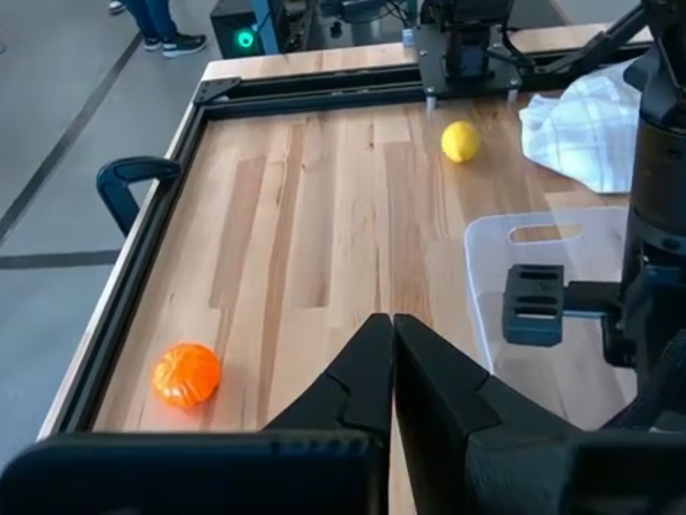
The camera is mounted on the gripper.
Q: find the forward offset of the orange from the fingertips along the gripper's axis
Answer in a sentence.
A: Measured along the approach axis, the fingertips are short of the orange by 214 mm.
Q: left or right for the orange
Answer in a sentence.
A: To center on the orange, the arm must translate left.
Q: Find the gripper-frame vertical offset from the pointing axis to the orange. Answer in a sentence.
A: In the wrist camera image, the vertical offset of the orange from the gripper's pointing line is 150 mm down.
